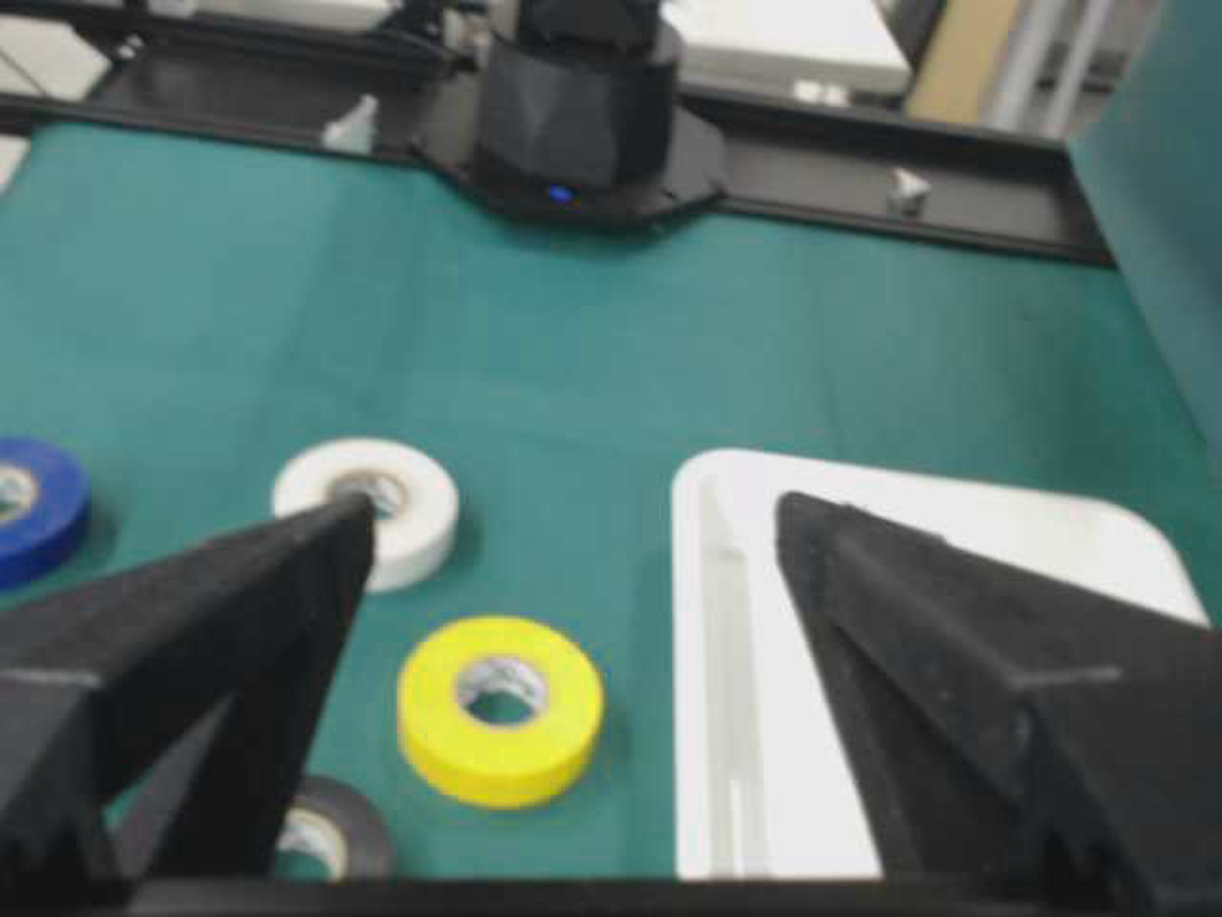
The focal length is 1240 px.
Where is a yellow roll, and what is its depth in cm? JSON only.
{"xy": [499, 755], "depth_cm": 43.7}
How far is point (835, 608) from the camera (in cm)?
13.5
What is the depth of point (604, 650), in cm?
50.4
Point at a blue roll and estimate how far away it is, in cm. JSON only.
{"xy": [48, 535], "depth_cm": 47.8}
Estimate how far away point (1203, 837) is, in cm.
7.8
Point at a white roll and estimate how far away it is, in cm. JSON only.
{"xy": [413, 543], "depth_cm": 49.8}
